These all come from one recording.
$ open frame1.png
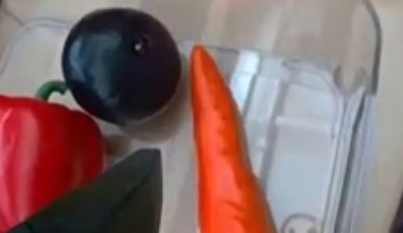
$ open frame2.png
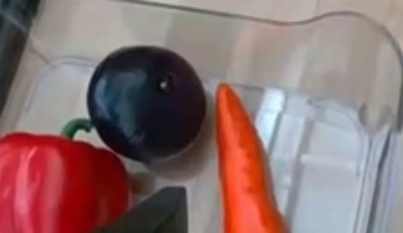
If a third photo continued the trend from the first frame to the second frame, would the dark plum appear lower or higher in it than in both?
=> lower
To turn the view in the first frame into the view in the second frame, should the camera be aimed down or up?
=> up
